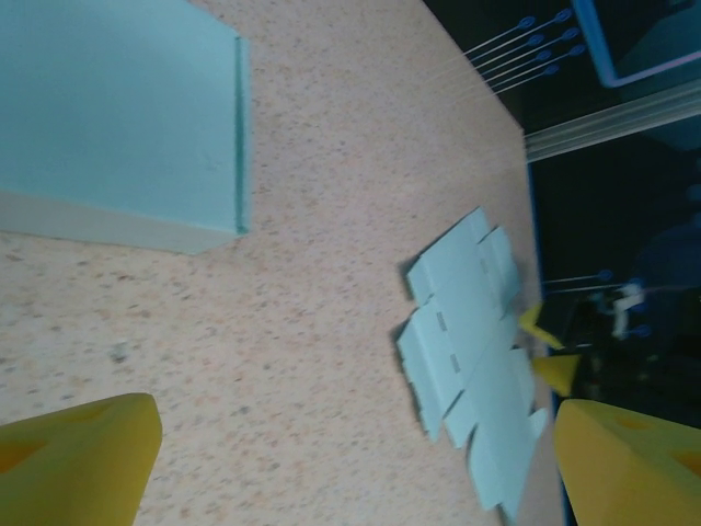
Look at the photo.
I'm wondering how far the folded box at (119,110) is from the spot at (485,139). The 3D distance between the spot at (485,139) and the folded box at (119,110) comes to 53.7 cm.
camera to the spot at (565,391) distance pls The distance between the camera and the spot at (565,391) comes out to 54.2 cm.
What's the distance from my viewpoint to the spot at (485,139)? Measured from the camera, the spot at (485,139) is 60.1 cm away.
How far away from the viewer does the folded box at (119,110) sit? The z-distance from the camera to the folded box at (119,110) is 15.5 cm.
Tell me how much more distant the spot at (680,134) is than the spot at (585,346). The front-to-back separation from the spot at (585,346) back to the spot at (680,134) is 18.1 cm.
What is the distance between the camera and the spot at (552,359)? In camera coordinates, the spot at (552,359) has a depth of 56.8 cm.
What's the as-the-crow-flies distance from the spot at (565,391) to the spot at (610,285)? The spot at (565,391) and the spot at (610,285) sit about 23.4 cm from each other.
Between the spot at (610,285) and the spot at (377,350), what's closest to the camera? Between the spot at (610,285) and the spot at (377,350), the one more in the foreground is the spot at (377,350).
